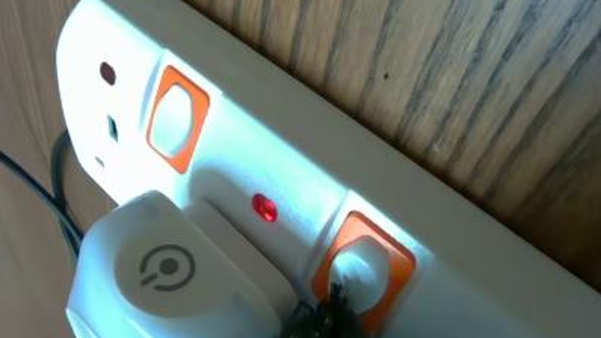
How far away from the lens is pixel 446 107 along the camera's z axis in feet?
0.297

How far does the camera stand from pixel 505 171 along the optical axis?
0.088 meters

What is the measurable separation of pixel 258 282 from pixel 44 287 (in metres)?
0.477

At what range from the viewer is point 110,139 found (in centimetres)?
13.8

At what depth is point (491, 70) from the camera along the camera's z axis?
0.265 feet

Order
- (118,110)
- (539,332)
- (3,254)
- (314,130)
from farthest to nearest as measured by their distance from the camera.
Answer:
(3,254) → (118,110) → (314,130) → (539,332)

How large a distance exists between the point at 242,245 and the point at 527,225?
0.057 metres

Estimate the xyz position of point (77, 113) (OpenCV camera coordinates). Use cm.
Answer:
(-6.4, -1.6, 14.5)

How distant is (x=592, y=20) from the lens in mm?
67

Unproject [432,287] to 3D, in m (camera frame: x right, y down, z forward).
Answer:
(0.023, 0.021, 0.084)

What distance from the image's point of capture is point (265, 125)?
0.328ft

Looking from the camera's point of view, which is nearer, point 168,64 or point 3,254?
point 168,64

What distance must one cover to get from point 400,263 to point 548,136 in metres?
0.033

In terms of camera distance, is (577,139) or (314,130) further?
(314,130)

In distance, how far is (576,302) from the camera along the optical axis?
0.082 m

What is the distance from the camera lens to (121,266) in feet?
0.295

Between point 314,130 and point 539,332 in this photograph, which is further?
point 314,130

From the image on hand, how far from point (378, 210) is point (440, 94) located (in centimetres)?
2.5

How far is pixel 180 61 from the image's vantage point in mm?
111

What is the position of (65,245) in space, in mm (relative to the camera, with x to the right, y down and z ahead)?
(-161, 52, 349)

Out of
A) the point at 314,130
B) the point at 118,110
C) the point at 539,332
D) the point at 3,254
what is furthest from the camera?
the point at 3,254

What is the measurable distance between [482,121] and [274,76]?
48 mm

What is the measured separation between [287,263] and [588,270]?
57 mm
